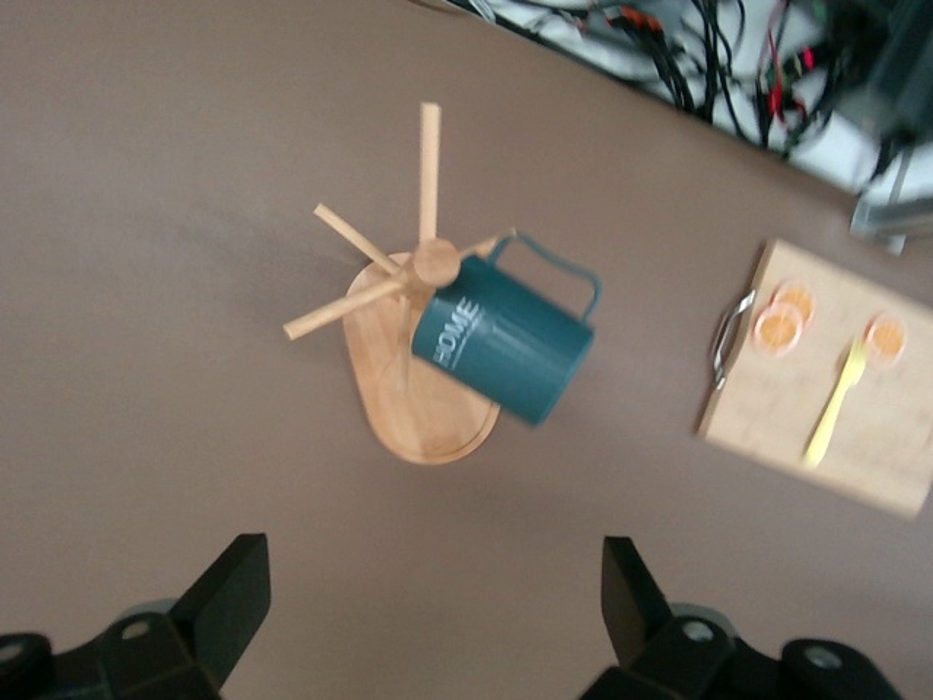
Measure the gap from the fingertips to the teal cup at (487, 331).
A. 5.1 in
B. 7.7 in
B
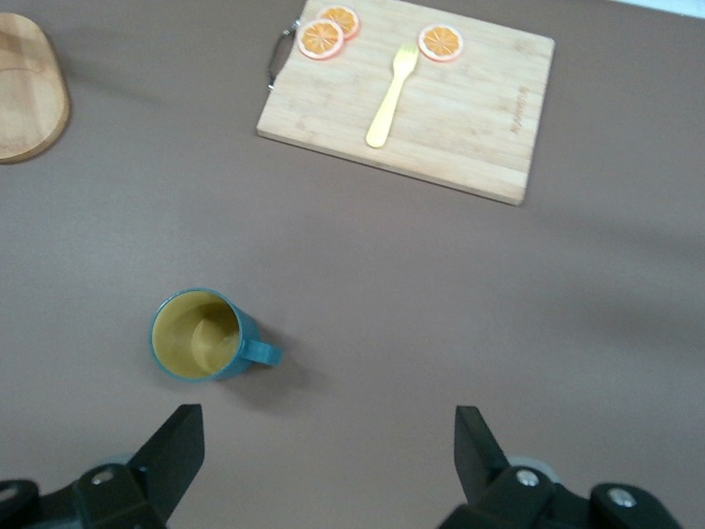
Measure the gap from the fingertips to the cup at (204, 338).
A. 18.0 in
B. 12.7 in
B
